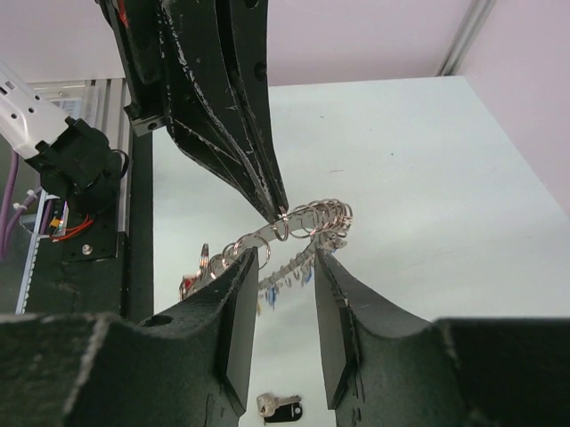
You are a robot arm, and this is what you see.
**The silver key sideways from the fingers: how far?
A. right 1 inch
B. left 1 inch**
B. left 1 inch

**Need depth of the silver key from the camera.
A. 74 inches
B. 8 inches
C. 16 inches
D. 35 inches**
C. 16 inches

